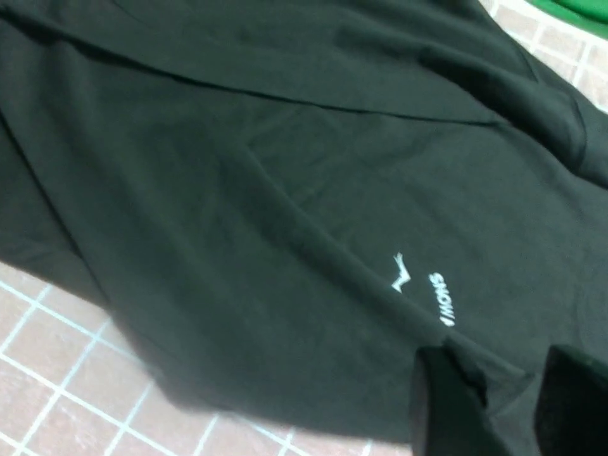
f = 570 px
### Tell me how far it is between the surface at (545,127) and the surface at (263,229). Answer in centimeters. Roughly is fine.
28 cm.

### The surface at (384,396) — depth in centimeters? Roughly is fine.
40 cm.

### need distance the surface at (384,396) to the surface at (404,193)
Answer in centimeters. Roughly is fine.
17 cm.

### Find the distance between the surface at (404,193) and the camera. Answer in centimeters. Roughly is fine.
47 cm.

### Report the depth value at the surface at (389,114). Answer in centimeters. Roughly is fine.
51 cm.

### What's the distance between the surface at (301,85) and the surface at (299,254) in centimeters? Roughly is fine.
16 cm.

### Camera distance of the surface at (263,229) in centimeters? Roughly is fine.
44 cm.

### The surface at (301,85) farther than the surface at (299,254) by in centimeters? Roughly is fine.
7 cm.

